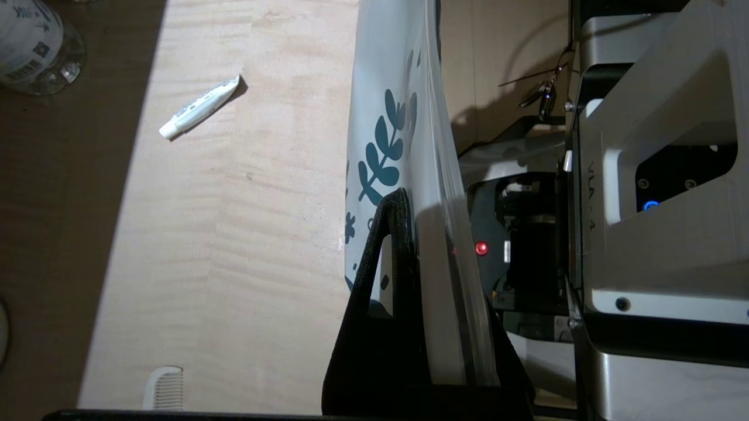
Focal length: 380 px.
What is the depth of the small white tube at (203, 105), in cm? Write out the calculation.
Actual size ≈ 7.2 cm
Edge pixels: (162, 135), (242, 79)
Apparent size = √((242 - 162)² + (135 - 79)²) = 98 px
Depth = focal length · actual size / apparent size = 380 · 7.2 / 98 = 27.9 cm
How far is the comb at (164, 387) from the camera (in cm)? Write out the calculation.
Actual size ≈ 2.6 cm
Edge pixels: (145, 387), (183, 387)
Apparent size = 183 - 145 = 38 px
Depth = focal length · actual size / apparent size = 380 · 2.6 / 38 = 26.0 cm
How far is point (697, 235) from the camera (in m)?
0.188
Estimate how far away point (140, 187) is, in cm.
28.3
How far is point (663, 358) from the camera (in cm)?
30.0
